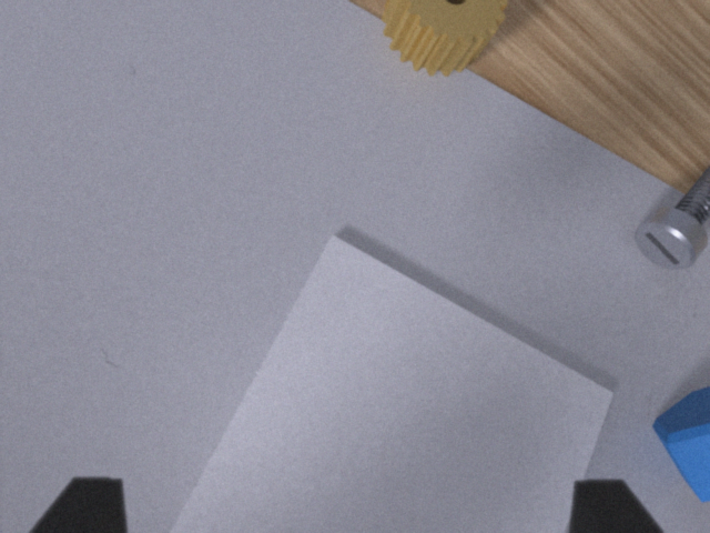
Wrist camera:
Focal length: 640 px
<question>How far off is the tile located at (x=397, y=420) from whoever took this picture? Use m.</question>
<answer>0.170 metres</answer>
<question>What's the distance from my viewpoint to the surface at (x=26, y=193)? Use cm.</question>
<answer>16.6 centimetres</answer>
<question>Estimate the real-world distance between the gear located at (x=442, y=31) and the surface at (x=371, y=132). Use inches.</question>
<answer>1.4 inches</answer>
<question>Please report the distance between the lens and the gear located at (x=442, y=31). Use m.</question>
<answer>0.183 metres</answer>
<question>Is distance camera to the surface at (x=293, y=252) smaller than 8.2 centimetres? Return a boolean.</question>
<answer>false</answer>
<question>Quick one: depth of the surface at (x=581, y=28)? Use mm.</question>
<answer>220 millimetres</answer>
